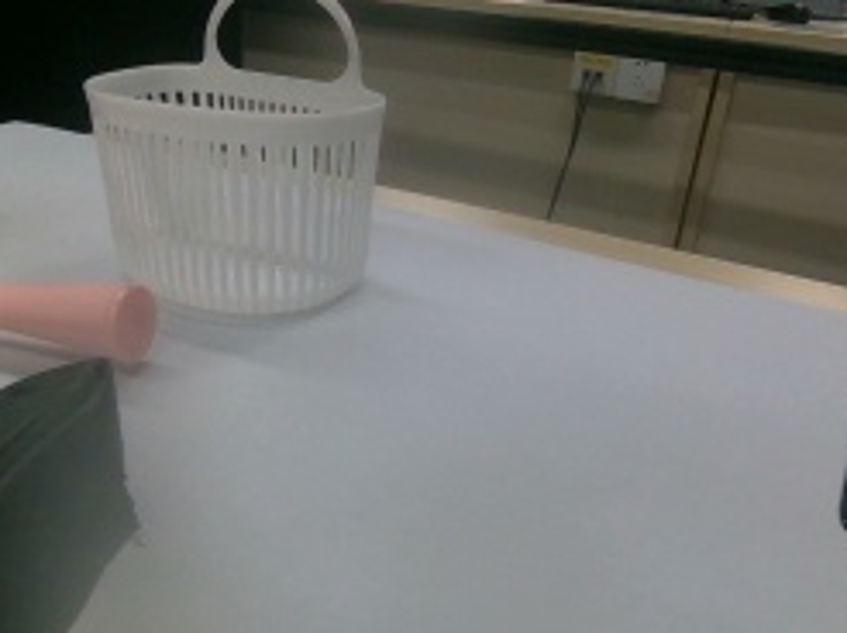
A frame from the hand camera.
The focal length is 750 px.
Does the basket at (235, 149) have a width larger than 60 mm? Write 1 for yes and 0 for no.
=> 1
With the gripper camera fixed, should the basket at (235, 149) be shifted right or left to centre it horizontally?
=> right
